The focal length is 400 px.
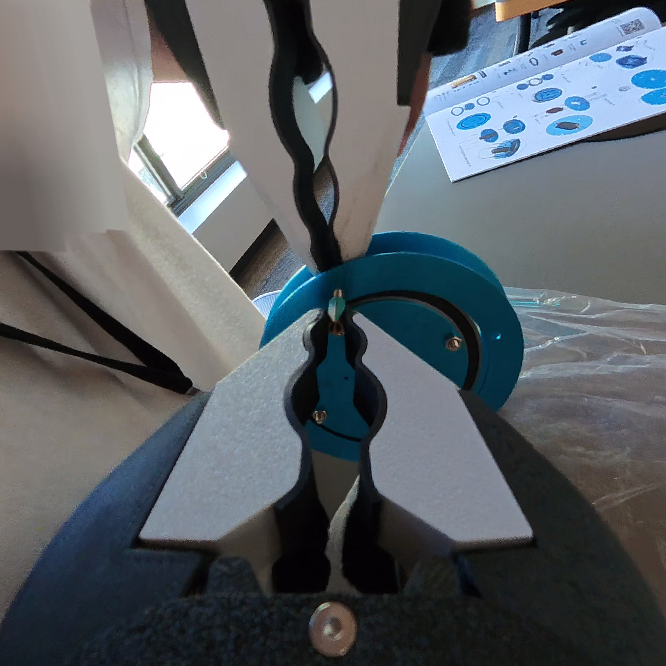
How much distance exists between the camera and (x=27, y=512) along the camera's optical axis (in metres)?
0.166

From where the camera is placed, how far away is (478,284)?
0.493ft

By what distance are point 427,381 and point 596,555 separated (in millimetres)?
48

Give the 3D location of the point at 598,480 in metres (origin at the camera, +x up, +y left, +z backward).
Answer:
(-0.068, -0.122, -0.173)

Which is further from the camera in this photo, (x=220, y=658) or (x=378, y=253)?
(x=378, y=253)

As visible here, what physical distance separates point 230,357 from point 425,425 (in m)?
0.246

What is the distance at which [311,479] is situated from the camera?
0.074 metres

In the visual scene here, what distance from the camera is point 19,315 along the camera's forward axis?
19.4 centimetres

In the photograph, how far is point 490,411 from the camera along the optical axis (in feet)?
0.288

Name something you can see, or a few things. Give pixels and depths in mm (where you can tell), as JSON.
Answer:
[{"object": "small brass-and-teal fastener", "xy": [336, 308], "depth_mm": 144}, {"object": "clear plastic bag", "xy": [665, 395]}, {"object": "blue disc assembly", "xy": [425, 318], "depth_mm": 158}, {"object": "counter", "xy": [584, 211], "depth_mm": 308}]

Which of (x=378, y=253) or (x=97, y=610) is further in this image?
(x=378, y=253)

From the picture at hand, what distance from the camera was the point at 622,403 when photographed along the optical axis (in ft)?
0.636

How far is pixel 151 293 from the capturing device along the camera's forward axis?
0.268 meters

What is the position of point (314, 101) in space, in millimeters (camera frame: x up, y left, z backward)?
(1483, 112, -2671)

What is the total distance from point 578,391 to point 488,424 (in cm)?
15.8

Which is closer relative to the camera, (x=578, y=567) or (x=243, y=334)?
(x=578, y=567)

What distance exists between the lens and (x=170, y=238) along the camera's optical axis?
0.304 metres

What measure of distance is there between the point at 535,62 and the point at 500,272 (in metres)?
0.418
